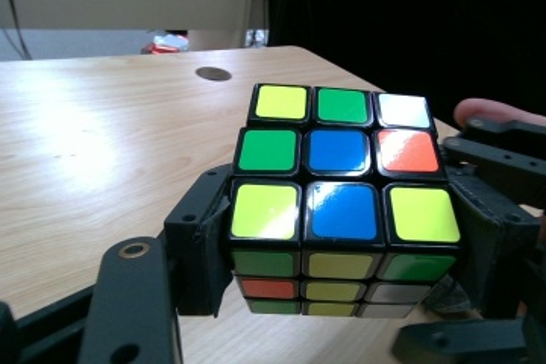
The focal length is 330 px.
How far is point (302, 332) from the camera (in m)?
0.194
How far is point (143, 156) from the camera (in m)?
0.287
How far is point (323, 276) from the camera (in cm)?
8.9
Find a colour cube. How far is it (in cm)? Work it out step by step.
Pixel: (343, 235)
Edges: (229, 197), (452, 206)
Size in pixels = sqrt((452 - 229)^2 + (206 - 197)^2) = 223 px
True size: about 5.7 cm
Distance from the camera = focal length * true size / size in pixels = 330 * 5.7 / 223 = 8.4 cm
